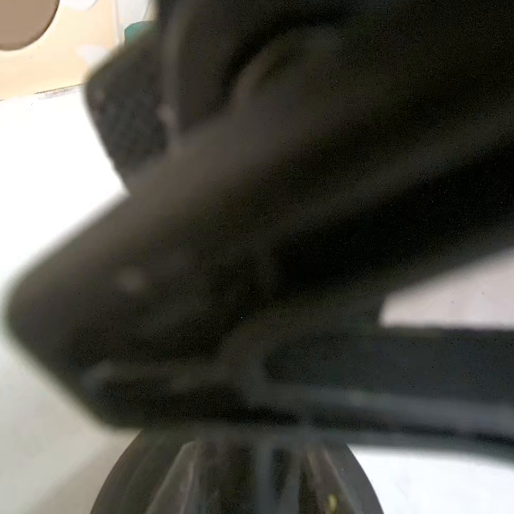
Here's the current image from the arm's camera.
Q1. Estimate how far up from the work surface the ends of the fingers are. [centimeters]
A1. 7

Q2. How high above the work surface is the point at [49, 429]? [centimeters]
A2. 0

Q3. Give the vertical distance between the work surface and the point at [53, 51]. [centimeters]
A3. 3

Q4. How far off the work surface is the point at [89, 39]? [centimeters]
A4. 3

